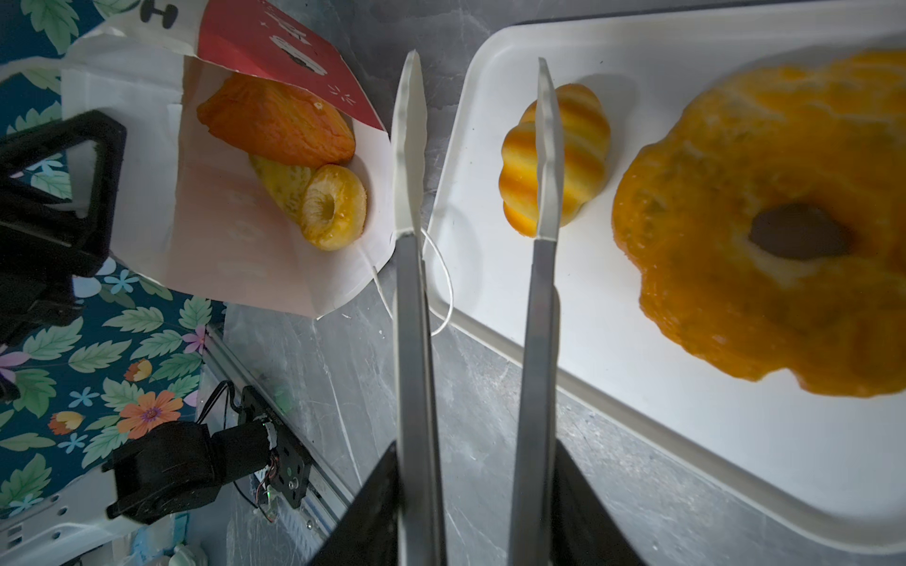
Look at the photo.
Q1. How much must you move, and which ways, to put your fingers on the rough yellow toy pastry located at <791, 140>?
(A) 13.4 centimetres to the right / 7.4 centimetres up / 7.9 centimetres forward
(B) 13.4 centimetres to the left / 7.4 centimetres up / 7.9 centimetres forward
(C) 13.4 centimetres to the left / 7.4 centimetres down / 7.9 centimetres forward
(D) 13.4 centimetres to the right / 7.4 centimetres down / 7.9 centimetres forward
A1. A

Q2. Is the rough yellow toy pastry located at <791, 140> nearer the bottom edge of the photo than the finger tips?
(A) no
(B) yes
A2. A

